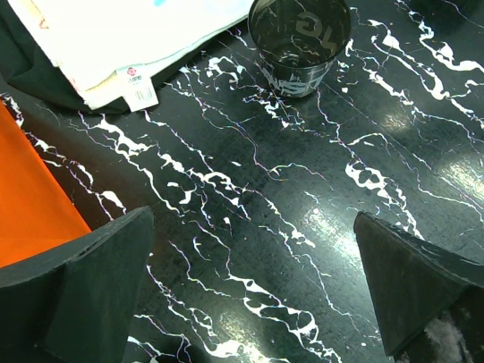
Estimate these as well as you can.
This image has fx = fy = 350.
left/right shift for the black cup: right 4.3 centimetres
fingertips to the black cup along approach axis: 28.3 centimetres
